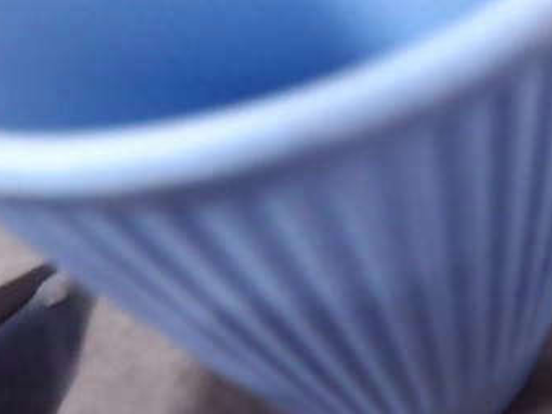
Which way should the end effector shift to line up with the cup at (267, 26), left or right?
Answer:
Left!
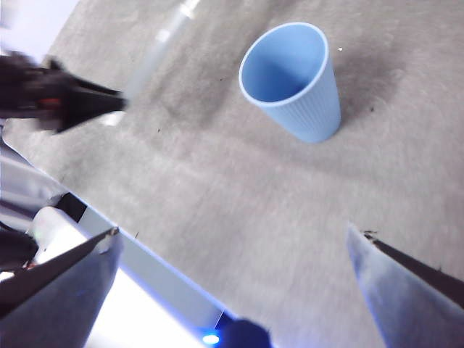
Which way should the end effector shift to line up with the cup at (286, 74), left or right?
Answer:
Right!
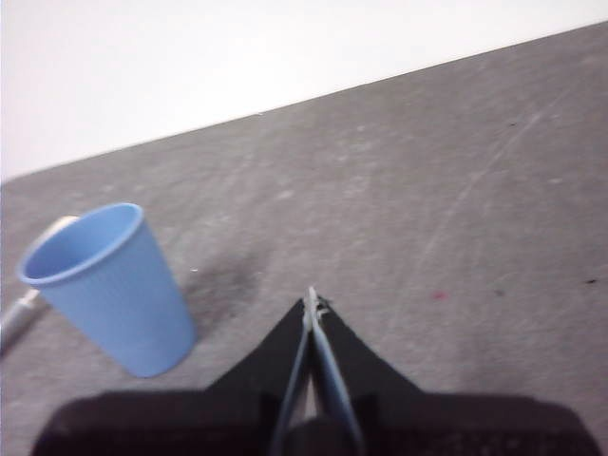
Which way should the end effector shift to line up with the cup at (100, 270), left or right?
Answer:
Left!
